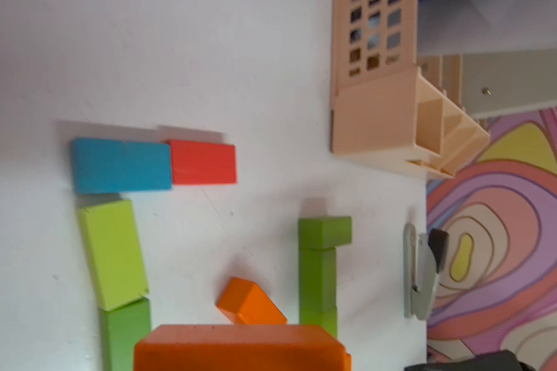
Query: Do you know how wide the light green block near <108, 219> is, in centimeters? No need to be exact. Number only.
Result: 3
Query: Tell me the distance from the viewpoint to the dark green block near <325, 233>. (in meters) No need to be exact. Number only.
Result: 0.32
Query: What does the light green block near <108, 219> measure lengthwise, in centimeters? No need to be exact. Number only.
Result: 6
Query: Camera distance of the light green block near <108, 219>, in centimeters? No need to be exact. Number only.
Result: 19
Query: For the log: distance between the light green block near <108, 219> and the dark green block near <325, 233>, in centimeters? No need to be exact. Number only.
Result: 21
